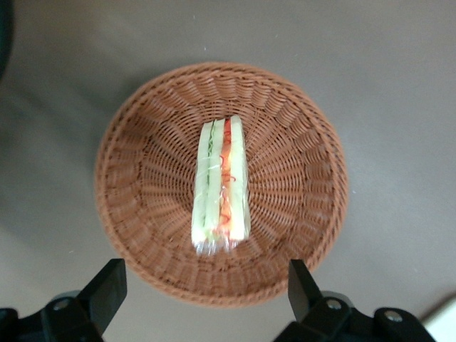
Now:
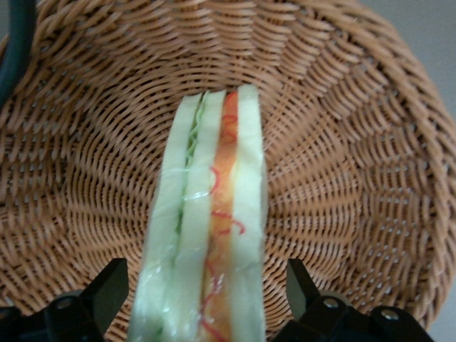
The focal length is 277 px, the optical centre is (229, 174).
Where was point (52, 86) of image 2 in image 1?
[138, 124]
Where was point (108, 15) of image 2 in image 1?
[167, 90]
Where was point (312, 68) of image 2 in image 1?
[267, 103]
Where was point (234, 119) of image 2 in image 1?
[229, 133]
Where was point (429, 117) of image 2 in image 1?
[322, 125]
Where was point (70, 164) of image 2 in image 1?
[143, 165]
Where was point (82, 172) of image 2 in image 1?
[150, 169]
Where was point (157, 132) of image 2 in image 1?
[191, 143]
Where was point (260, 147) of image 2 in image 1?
[242, 145]
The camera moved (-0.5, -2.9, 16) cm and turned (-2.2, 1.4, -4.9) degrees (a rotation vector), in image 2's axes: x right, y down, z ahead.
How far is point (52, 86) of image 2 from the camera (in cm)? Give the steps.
Same point in image 1: (138, 124)
Lens distortion: small
Corrected for the turn = (138, 124) rotated by (2.2, -1.4, 4.9) degrees = (135, 104)
Shift in x = 135 - 52 = 83 px
Pixels from centre = 135 - 229 = -94 px
Depth = (focal length * move right - pixels from centre * move ahead) / shift = (277 * (-0.5) - (-94) * 16) / 83 = (-138.5 - (-1504)) / 83 = 1365.5 / 83 = 16.5 cm
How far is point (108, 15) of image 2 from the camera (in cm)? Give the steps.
Same point in image 1: (167, 90)
Lens distortion: small
Corrected for the turn = (167, 90) rotated by (2.2, -1.4, 4.9) degrees = (167, 72)
Shift in x = 167 - 108 = 59 px
Pixels from centre = 167 - 229 = -62 px
Depth = (focal length * move right - pixels from centre * move ahead) / shift = (277 * (-0.5) - (-62) * 16) / 59 = (-138.5 - (-992)) / 59 = 853.5 / 59 = 14.5 cm
